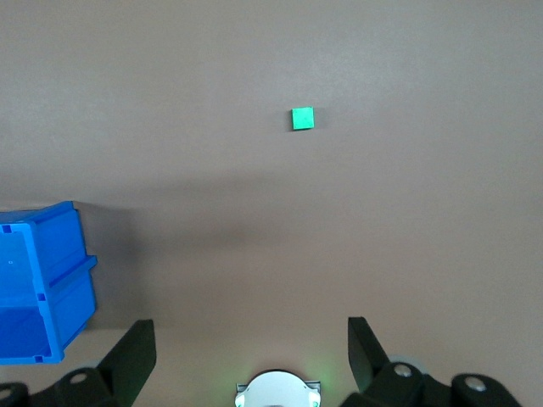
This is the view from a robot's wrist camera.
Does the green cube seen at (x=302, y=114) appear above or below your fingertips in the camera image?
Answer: above
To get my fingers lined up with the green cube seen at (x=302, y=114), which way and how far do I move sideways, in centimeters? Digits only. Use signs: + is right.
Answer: 6.3
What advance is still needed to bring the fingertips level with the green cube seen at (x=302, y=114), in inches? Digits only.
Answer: 16.2
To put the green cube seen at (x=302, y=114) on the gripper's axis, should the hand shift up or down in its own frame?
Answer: up
